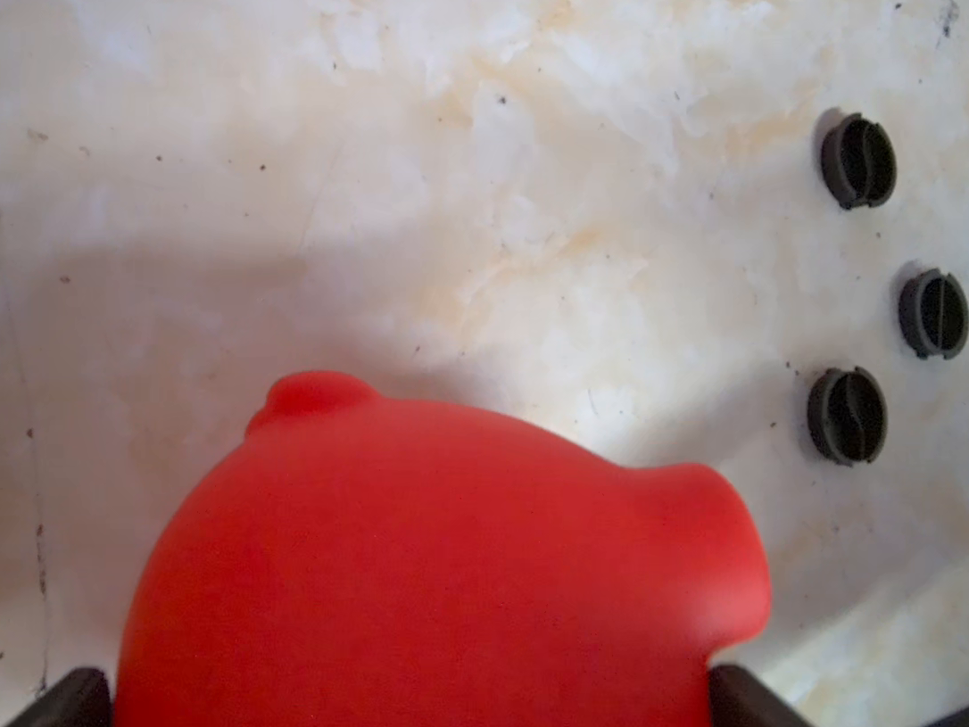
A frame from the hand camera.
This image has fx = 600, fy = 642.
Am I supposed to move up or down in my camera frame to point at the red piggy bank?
up
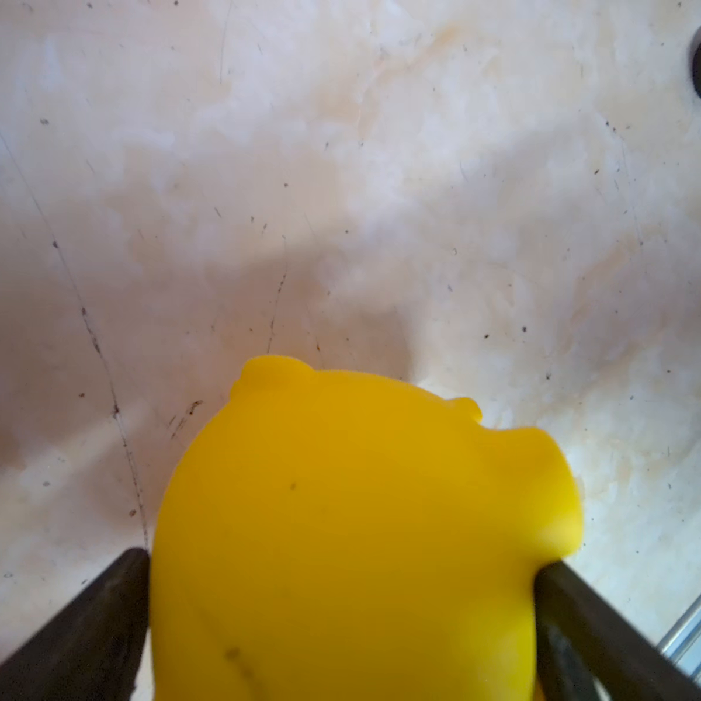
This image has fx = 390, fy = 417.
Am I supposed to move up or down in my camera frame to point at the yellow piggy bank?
up
